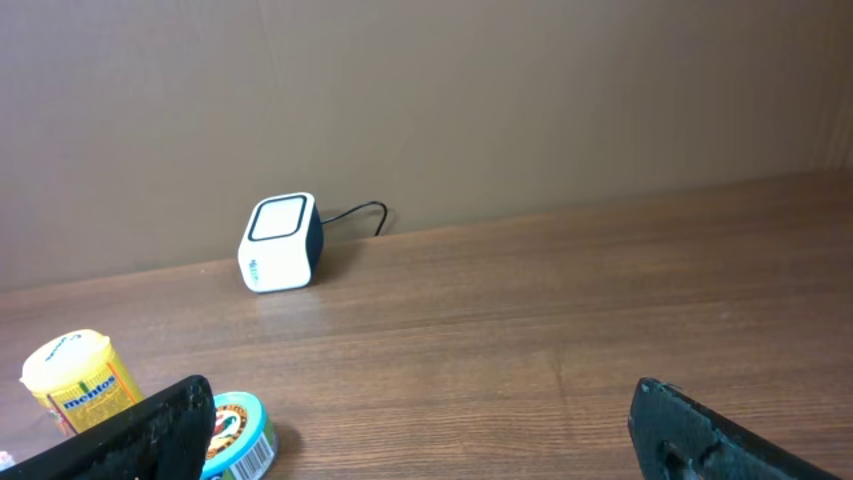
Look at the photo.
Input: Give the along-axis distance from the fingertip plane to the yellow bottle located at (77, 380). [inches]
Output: 5
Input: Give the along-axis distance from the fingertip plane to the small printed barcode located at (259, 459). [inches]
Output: 5
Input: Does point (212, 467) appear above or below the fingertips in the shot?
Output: Below.
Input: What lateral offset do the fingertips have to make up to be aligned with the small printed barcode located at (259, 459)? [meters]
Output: 0.11 left
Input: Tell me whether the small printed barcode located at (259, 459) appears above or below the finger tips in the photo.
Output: Below.
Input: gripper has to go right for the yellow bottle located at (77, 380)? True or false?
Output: False.
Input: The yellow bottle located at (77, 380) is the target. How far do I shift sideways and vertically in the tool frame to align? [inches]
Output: 8 left; 4 down
